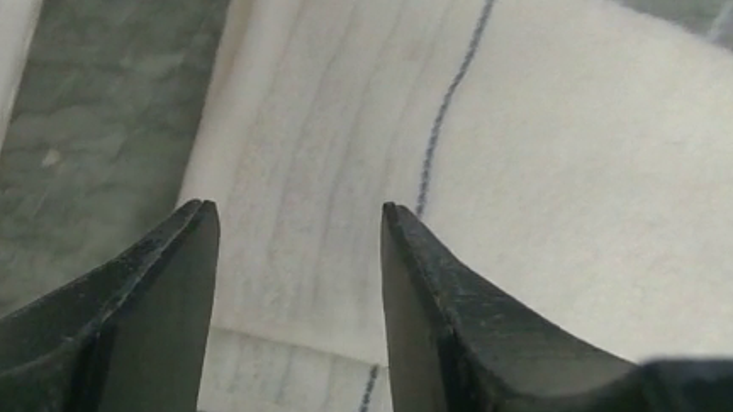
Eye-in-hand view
- How big is the gap between the gripper tips and the white towel at pixel <691, 209> in centimetres? No need to be exact.
- 18 cm
